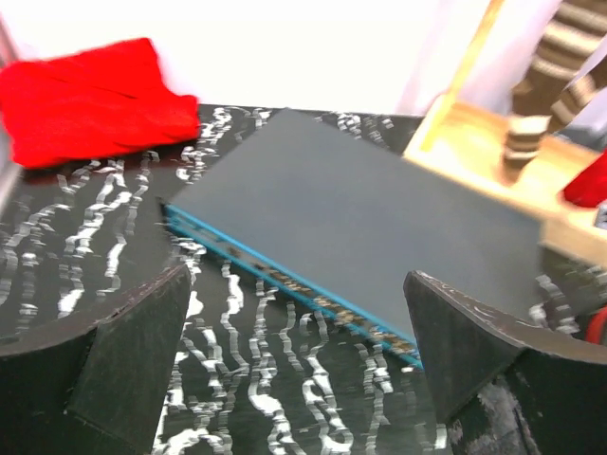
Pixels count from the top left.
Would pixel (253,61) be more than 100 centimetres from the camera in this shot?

no

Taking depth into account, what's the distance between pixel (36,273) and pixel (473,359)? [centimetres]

47

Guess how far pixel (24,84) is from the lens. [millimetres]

529

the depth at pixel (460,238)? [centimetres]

49

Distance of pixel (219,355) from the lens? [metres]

0.38

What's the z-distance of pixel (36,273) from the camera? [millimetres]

412

